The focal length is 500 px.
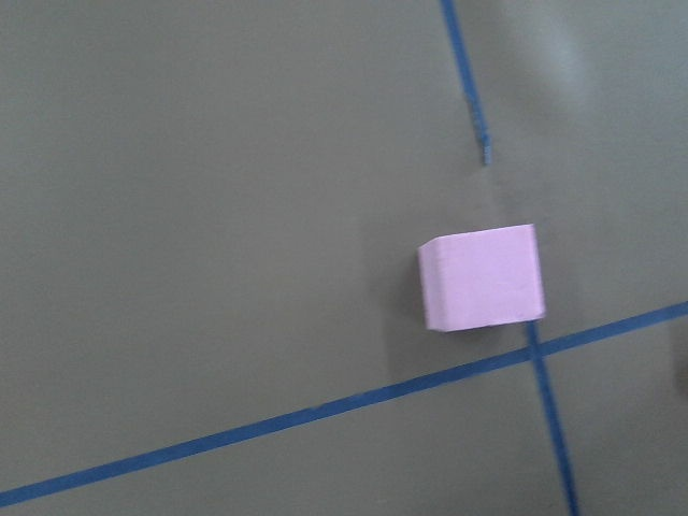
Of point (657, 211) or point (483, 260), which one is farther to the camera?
point (657, 211)

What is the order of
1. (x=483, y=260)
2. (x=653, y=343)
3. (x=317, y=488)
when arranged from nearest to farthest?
(x=483, y=260)
(x=317, y=488)
(x=653, y=343)

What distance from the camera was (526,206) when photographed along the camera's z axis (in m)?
0.381

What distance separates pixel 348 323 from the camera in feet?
1.193

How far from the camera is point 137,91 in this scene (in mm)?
372

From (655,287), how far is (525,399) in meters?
0.133

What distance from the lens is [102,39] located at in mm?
375

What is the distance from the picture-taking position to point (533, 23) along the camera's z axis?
1.302 feet

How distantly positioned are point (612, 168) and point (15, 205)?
44.7cm

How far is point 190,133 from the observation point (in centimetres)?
37.1

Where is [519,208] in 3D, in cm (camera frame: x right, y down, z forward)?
(13.3, -4.0, 38.1)

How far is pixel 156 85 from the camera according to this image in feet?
1.226

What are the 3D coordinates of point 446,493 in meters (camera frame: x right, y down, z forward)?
(0.072, 0.165, 0.354)

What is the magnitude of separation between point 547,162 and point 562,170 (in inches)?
0.51

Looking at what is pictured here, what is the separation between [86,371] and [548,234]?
35.1 cm

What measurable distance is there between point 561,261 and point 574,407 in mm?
108

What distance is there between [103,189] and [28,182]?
0.054m

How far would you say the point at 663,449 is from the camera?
1.202 ft

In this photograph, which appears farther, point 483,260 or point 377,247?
point 377,247

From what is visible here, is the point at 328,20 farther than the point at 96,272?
Yes

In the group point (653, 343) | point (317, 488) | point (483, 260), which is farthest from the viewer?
point (653, 343)

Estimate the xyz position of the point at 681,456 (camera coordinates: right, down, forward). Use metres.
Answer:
(0.248, 0.144, 0.367)

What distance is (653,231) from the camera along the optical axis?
1.262 ft
